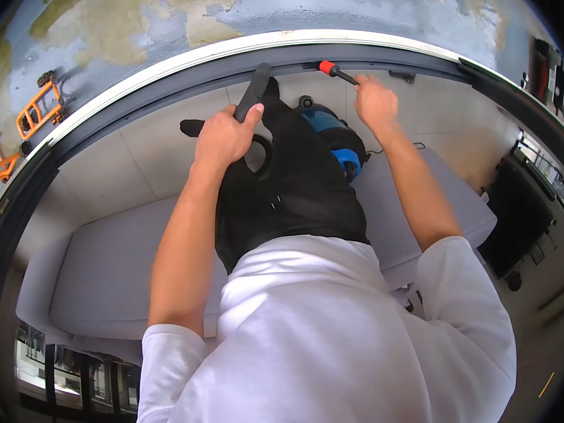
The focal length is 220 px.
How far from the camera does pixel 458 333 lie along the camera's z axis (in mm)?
124

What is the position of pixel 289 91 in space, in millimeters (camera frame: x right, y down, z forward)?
(41, -586, 939)

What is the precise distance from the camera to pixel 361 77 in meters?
0.347

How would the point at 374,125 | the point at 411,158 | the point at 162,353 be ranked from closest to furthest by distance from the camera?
the point at 162,353, the point at 411,158, the point at 374,125

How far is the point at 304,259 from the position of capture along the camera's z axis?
0.939ft

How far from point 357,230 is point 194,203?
30.5 centimetres

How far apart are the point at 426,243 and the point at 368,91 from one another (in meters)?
0.286

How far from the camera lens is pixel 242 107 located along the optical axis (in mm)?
337

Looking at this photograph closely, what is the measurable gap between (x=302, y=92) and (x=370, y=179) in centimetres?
53.6

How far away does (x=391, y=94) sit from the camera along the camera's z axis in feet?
1.093

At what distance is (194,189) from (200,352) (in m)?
0.212

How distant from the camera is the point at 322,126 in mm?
863

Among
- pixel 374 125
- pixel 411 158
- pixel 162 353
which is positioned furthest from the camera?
pixel 374 125

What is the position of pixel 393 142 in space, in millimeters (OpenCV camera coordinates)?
(193, -119, 324)

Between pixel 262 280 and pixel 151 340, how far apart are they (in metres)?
0.175

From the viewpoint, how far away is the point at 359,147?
0.847m

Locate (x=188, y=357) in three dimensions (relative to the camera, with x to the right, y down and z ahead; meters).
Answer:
(-0.108, 0.172, 0.195)

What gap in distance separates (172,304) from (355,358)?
225mm

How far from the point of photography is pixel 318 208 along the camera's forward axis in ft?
1.421

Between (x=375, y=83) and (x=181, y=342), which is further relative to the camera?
(x=375, y=83)

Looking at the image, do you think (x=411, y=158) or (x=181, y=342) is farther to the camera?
(x=411, y=158)

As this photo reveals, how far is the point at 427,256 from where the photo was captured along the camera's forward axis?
0.244 m
